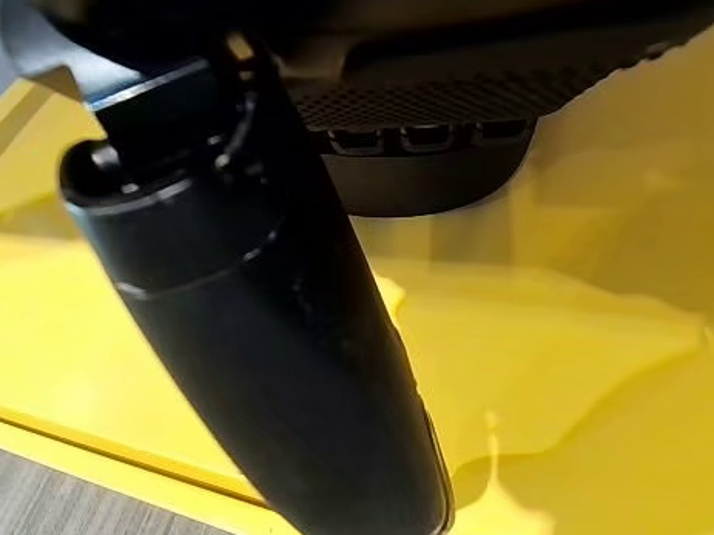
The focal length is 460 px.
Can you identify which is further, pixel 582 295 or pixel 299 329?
pixel 582 295

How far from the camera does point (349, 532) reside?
79 millimetres

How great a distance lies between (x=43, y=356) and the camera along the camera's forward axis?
0.223 meters

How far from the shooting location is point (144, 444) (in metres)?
0.175

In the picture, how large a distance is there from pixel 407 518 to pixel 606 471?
0.076 metres

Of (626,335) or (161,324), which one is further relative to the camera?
(626,335)

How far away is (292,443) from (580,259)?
132 millimetres

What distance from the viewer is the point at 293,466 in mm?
77

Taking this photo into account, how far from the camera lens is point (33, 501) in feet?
2.791

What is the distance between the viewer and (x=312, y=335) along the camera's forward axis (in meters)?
0.070

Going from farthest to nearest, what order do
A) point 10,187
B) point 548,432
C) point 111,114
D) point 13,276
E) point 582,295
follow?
point 10,187 > point 13,276 > point 582,295 > point 548,432 > point 111,114

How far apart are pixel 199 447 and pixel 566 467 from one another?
0.124 meters

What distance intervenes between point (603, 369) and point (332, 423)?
0.342 ft

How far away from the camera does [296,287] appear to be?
67 mm

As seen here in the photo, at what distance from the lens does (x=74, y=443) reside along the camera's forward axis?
194 millimetres

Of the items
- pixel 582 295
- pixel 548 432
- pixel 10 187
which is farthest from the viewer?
pixel 10 187

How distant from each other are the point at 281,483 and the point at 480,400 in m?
0.086

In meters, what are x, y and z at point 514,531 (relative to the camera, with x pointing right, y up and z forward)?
(0.043, -0.073, 0.121)

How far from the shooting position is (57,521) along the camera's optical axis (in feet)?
2.660

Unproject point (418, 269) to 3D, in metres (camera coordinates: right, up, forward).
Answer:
(0.025, -0.001, 0.184)

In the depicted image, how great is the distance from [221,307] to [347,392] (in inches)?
1.01

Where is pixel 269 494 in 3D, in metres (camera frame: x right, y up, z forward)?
(-0.016, -0.041, 0.082)

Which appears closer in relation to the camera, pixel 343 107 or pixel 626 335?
pixel 343 107
